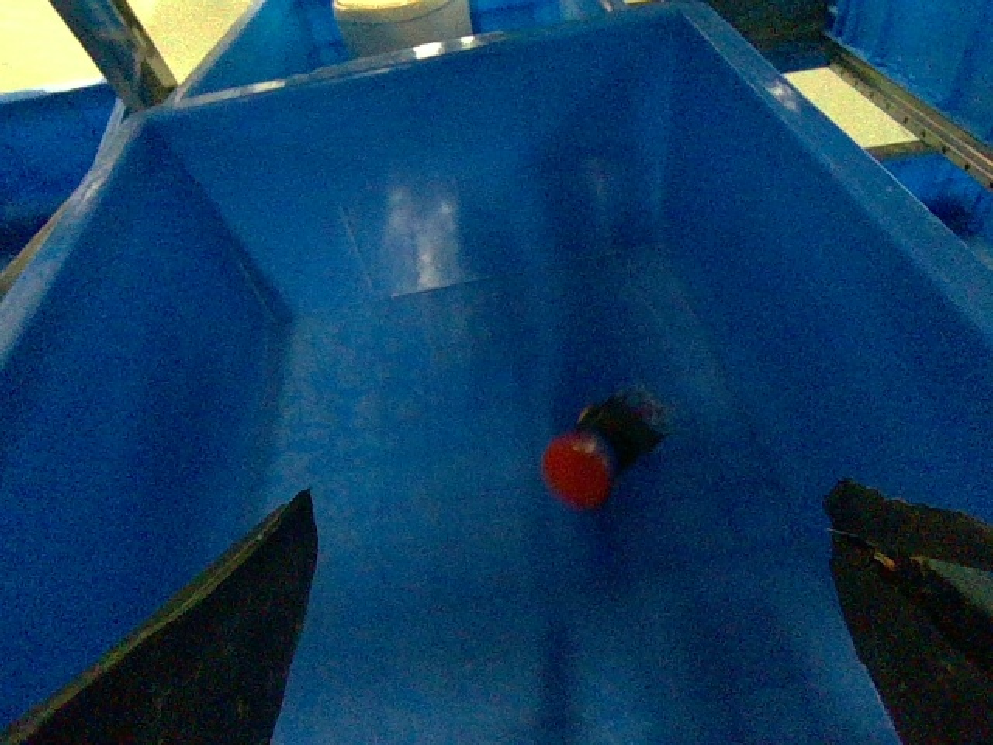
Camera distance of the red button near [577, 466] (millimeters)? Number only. 328
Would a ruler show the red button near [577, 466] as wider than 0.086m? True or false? False
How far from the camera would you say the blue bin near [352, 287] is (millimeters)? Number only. 481
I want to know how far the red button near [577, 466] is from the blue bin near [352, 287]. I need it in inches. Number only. 9.8
